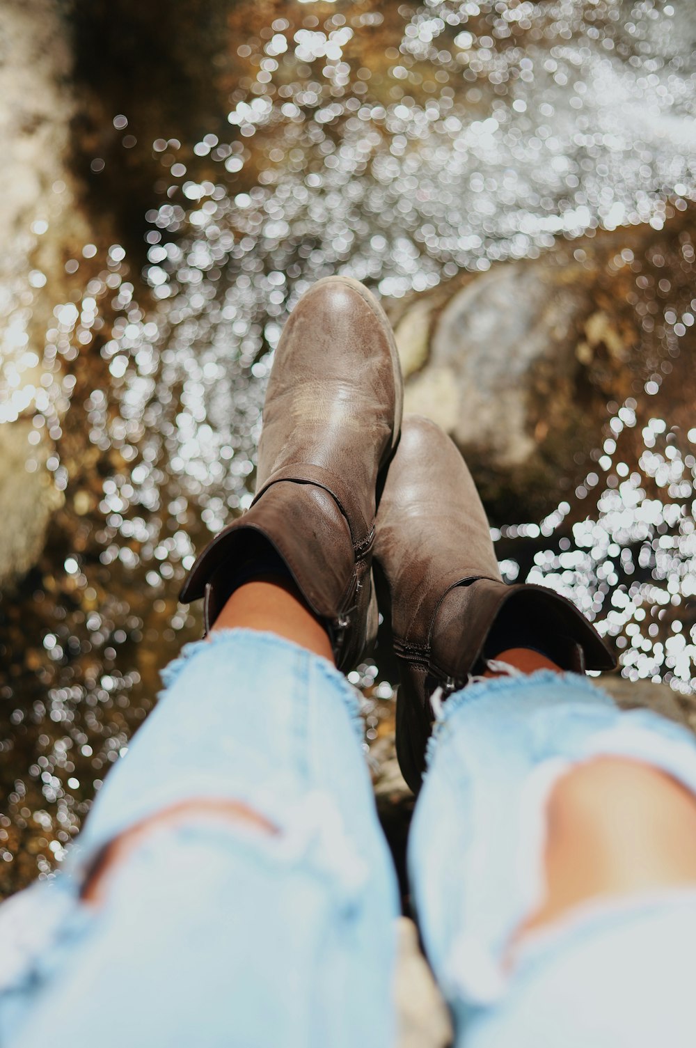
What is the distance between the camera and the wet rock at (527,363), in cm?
58.4
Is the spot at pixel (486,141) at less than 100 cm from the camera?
Yes.
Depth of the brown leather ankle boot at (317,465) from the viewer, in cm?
50.0
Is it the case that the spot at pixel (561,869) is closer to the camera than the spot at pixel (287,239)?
Yes.
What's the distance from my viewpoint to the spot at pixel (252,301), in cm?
65.1
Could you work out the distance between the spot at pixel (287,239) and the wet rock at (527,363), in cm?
23.9
